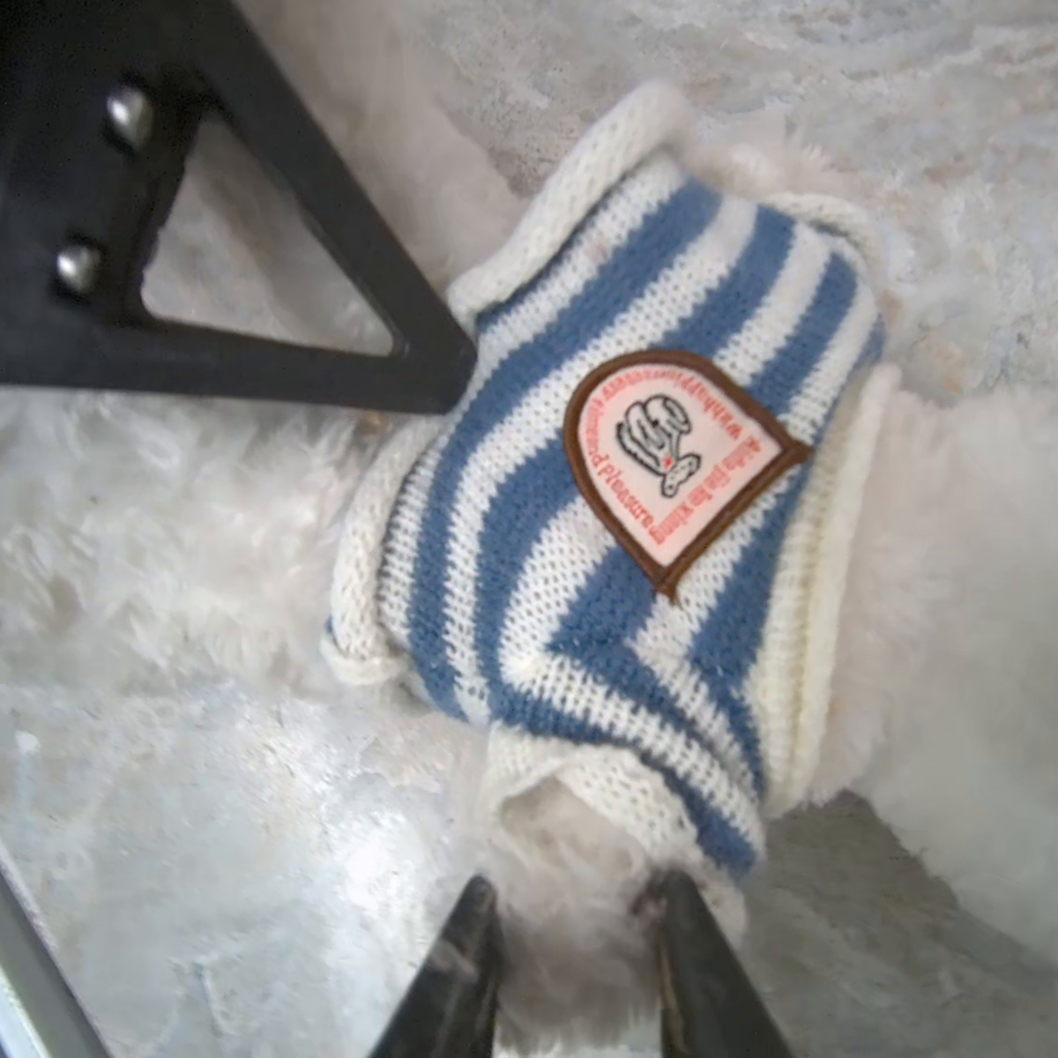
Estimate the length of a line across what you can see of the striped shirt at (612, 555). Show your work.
Physical size ≈ 12.5 cm
Edges: (533, 784), (738, 197)
Size in pixels = sqrt((738 - 533)^2 + (784 - 197)^2) = 622 px
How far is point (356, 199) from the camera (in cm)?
10.5
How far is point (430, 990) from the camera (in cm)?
6.9
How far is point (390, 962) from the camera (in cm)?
16.9
